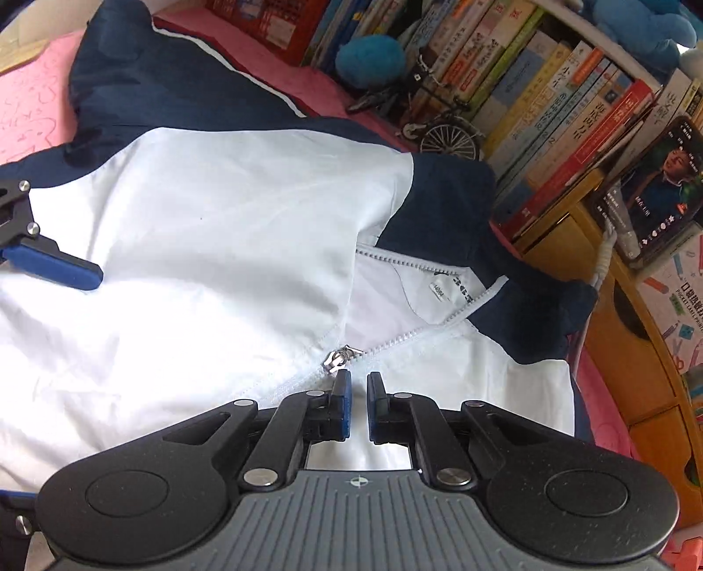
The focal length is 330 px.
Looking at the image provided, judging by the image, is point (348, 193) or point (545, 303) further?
point (545, 303)

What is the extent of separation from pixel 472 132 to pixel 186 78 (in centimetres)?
29.2

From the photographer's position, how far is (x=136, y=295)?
127 mm

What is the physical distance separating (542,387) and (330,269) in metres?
0.15

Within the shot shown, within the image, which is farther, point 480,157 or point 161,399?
point 480,157

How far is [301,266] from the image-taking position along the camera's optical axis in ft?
0.54

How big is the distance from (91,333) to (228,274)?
73 millimetres

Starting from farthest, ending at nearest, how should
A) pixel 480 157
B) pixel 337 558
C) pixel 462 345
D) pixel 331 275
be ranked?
pixel 480 157
pixel 462 345
pixel 331 275
pixel 337 558

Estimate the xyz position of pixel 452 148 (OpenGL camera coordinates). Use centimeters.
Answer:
(9.8, 16.2, -31.0)

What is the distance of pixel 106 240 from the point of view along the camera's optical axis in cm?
13.3

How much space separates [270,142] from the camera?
0.19 metres

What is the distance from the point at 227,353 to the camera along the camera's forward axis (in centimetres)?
13.6

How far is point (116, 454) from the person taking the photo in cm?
5.0

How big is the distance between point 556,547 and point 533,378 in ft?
0.58

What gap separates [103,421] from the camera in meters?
0.10

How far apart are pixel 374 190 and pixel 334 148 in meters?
0.04

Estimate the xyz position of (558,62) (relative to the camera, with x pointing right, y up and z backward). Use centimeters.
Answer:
(19.6, 23.7, -21.3)

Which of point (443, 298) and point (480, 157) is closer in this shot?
point (443, 298)

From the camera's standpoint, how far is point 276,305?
158 mm

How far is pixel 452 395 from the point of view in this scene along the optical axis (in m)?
0.17

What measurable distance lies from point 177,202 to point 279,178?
6.1 cm

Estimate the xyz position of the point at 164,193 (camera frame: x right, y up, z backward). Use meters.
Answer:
(-0.108, 0.062, -0.154)

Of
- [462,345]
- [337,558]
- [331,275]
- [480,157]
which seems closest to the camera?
[337,558]
